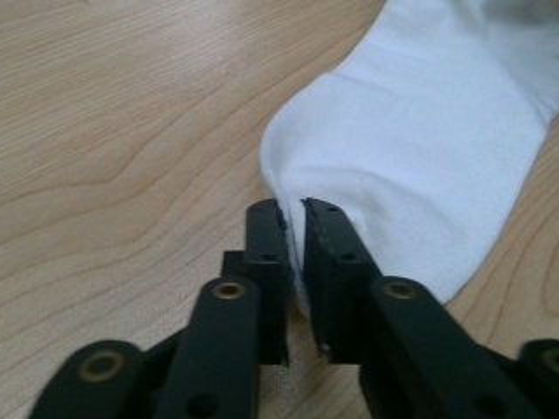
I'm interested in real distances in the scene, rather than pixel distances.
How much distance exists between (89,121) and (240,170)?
0.195ft

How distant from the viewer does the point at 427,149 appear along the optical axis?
0.13 meters

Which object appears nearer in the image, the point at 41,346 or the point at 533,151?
the point at 41,346

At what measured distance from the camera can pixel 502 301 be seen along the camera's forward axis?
4.61 inches

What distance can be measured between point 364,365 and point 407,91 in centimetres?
10.5

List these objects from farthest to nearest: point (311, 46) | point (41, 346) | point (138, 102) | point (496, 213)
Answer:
point (311, 46) > point (138, 102) > point (496, 213) > point (41, 346)

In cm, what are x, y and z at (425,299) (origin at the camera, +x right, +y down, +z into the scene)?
(2.6, 1.6, 6.9)

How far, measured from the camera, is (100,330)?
0.331 ft

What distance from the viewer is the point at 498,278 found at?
4.74 inches

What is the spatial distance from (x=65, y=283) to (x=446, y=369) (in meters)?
0.10

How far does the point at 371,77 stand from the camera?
14.6 centimetres

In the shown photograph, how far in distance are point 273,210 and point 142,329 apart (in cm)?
5.0

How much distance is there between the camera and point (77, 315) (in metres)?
0.10

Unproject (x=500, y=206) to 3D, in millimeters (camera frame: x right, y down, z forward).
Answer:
(67, -1, 120)

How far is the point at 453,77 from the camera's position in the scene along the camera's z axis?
151 mm

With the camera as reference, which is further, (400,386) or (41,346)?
(41,346)

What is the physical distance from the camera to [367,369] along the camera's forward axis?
0.07 m

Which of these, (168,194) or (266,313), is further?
(168,194)

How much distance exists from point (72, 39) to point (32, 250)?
97 mm

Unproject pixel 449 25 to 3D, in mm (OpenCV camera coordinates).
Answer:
(73, -79, 167)

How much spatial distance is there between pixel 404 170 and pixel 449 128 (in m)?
0.03

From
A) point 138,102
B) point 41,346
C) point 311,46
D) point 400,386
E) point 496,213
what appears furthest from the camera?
point 311,46

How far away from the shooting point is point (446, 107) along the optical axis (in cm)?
14.0
